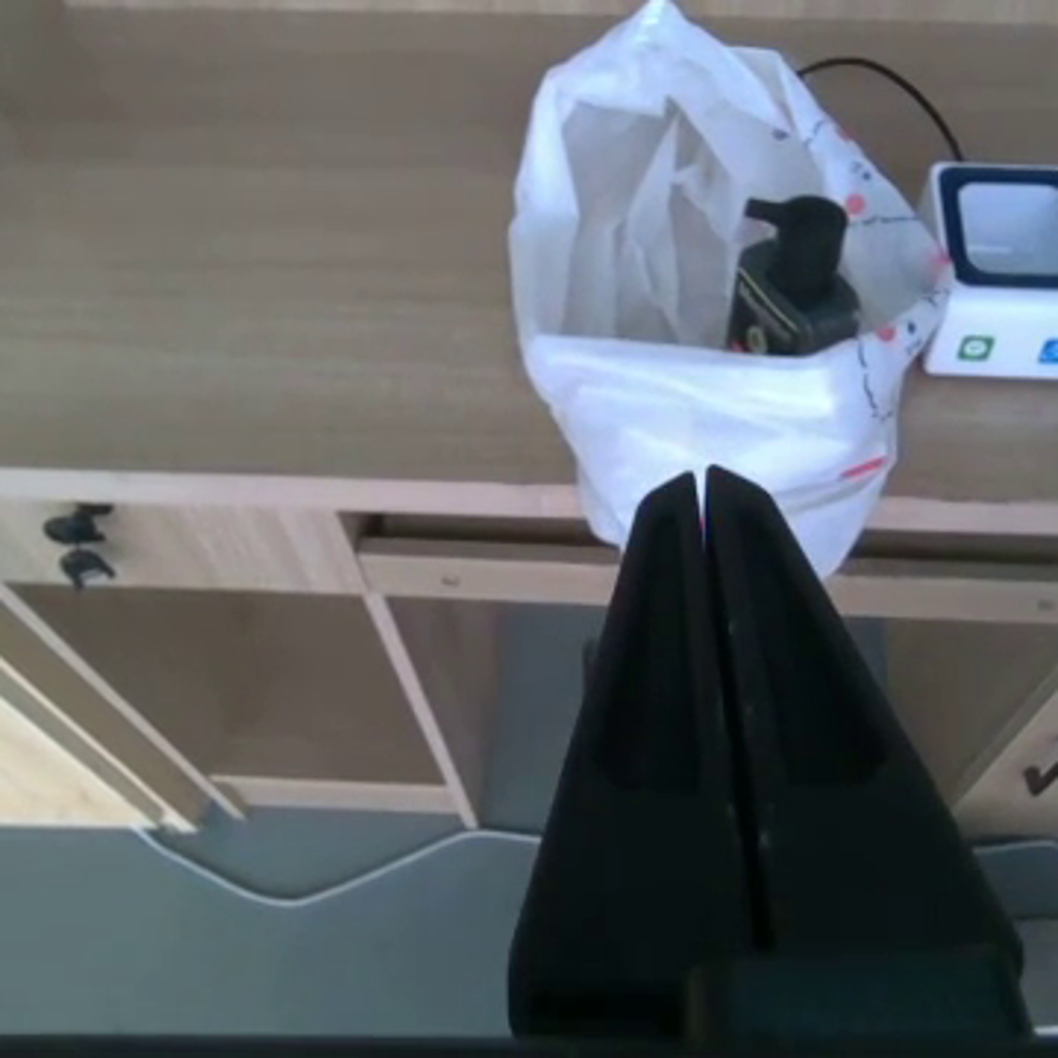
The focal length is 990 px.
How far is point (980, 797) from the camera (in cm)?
96.7
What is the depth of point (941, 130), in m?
0.719
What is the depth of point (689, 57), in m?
0.576
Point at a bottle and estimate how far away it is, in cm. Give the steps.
Pixel: (797, 304)
Edges: (736, 276), (841, 276)
Size in the image = 841 - 736 = 105 px
Real size ≈ 5.2 cm
Depth = focal length · real size / size in the image = 990 · 5.2 / 105 = 49.0 cm
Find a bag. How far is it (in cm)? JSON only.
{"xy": [680, 130], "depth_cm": 64.4}
